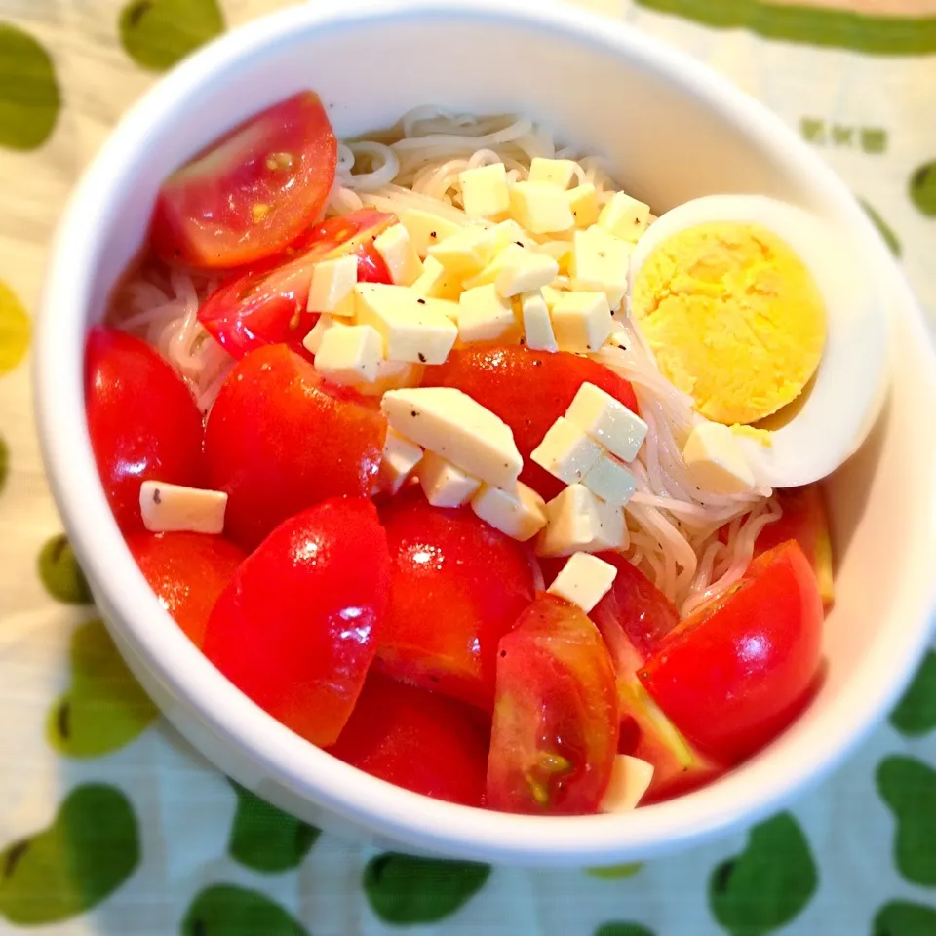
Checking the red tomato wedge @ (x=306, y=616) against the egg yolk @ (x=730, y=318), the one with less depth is the red tomato wedge.
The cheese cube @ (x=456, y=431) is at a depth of 24.3 cm.
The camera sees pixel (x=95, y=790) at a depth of 25.0 cm.
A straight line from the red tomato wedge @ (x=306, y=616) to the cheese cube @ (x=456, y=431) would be 4.1 cm long.
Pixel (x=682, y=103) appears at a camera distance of 29.2 cm.
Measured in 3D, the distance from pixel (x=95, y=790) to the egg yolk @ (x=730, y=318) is 14.2 cm.
